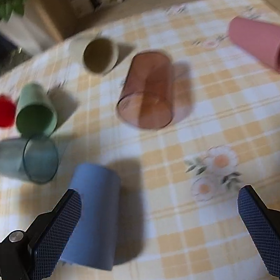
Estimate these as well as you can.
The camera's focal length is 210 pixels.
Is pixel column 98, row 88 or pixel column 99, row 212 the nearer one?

pixel column 99, row 212

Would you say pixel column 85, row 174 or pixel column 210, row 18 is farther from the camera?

pixel column 210, row 18

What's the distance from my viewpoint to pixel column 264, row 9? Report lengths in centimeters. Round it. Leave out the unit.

36

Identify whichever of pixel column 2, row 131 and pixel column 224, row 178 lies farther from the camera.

pixel column 2, row 131

